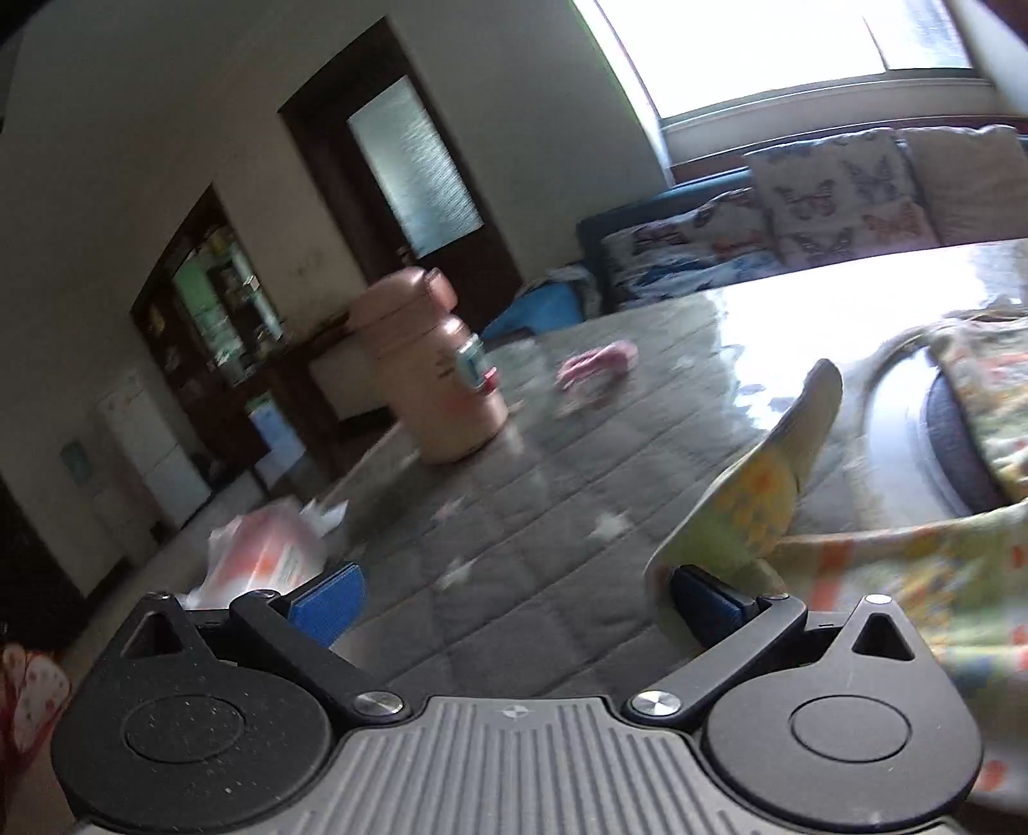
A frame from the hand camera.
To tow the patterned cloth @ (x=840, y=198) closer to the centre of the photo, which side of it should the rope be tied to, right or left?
left
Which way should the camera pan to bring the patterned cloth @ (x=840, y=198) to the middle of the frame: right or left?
right
